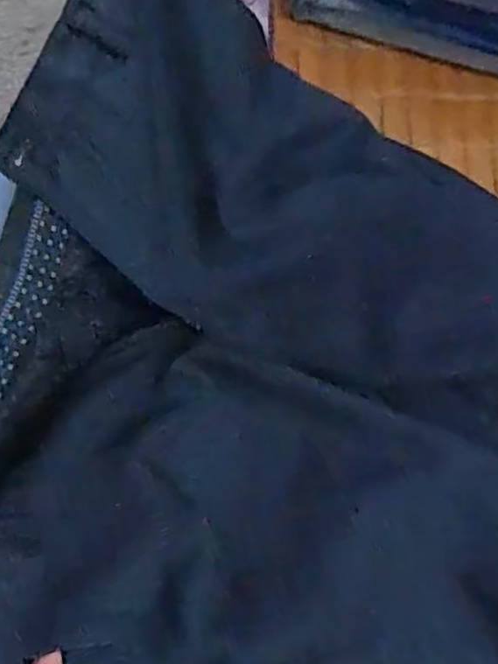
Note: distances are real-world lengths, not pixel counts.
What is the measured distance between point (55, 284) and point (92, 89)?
0.123 meters

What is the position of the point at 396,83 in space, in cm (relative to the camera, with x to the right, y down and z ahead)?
(11.2, -19.9, 52.8)

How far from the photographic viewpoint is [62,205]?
0.397 m

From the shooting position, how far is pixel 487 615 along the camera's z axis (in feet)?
1.455

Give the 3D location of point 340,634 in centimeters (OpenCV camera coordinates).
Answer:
(5.5, 19.3, 43.7)

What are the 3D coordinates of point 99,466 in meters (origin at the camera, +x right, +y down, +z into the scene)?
(-0.096, 0.084, 0.402)

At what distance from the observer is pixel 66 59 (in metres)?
0.348

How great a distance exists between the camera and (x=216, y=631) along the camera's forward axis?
0.424 m

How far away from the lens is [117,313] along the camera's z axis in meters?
0.443

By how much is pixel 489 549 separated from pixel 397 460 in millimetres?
79

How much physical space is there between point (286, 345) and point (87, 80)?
0.215 meters

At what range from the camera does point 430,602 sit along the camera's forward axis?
445 millimetres

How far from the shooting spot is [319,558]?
17.64 inches

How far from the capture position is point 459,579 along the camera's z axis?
0.448m

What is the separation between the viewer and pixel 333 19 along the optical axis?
50.8 centimetres

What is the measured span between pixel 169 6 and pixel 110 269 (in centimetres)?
16.6
